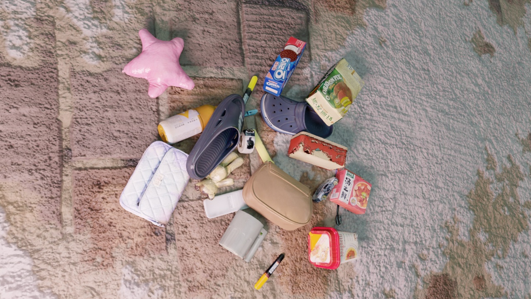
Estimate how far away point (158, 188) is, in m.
0.928
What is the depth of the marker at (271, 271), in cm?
107.8
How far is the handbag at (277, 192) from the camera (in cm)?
107.9
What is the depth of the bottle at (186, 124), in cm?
103.0
